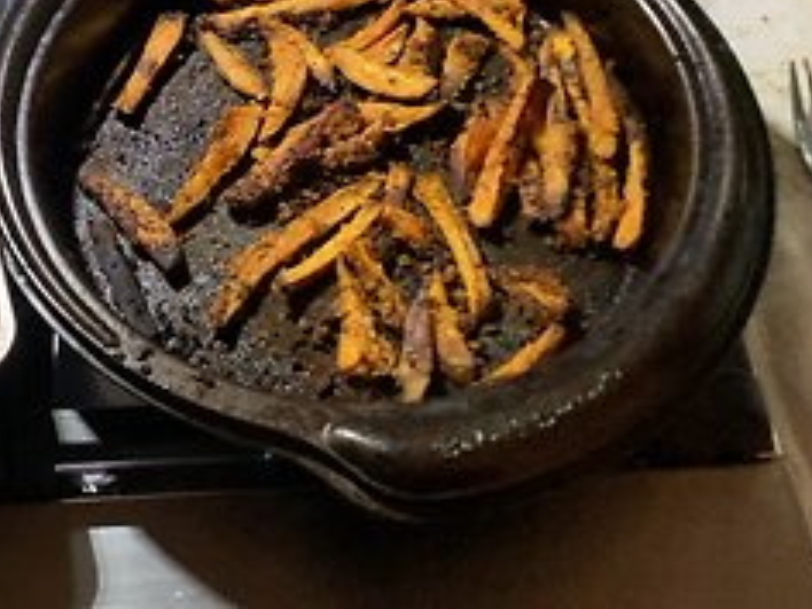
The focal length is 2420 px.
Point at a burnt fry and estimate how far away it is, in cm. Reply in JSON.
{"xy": [283, 249], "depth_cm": 95.3}
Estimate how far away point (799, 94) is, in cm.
100.5
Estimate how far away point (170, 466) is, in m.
0.937
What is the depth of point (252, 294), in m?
0.949
